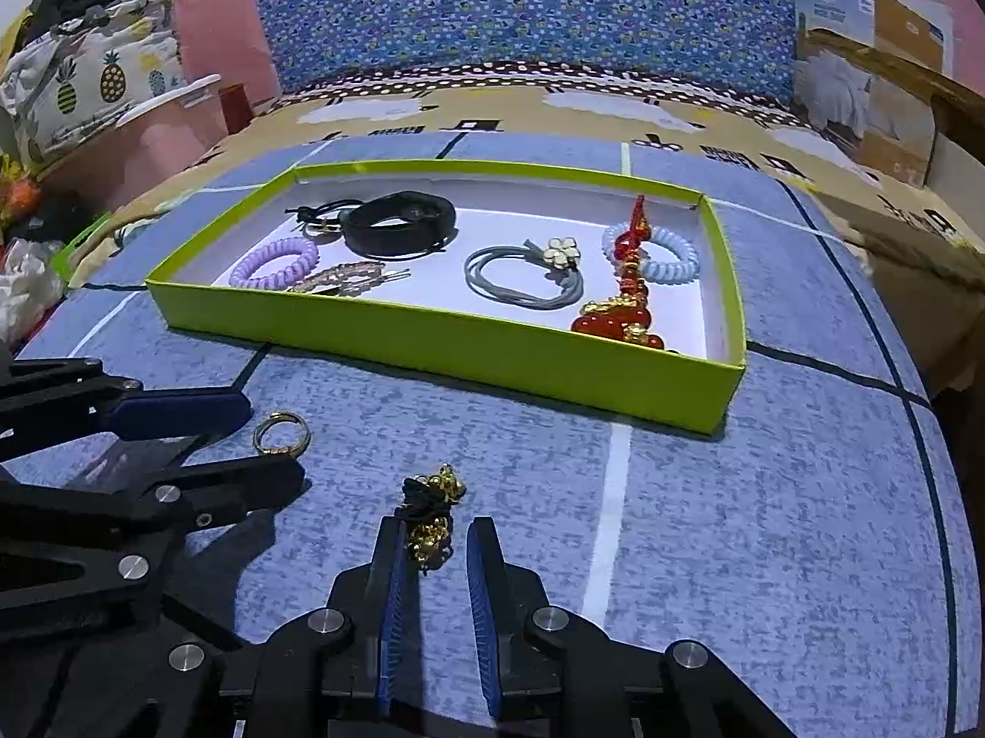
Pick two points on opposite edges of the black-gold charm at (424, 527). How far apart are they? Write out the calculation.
True size ≈ 2.9 cm
Opposite edges: (416, 563), (437, 471)
Apparent size = √((437 − 416)² + (563 − 471)²) = 94 px
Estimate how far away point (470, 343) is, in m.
0.154
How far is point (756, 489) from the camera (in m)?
0.124
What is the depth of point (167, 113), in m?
0.782
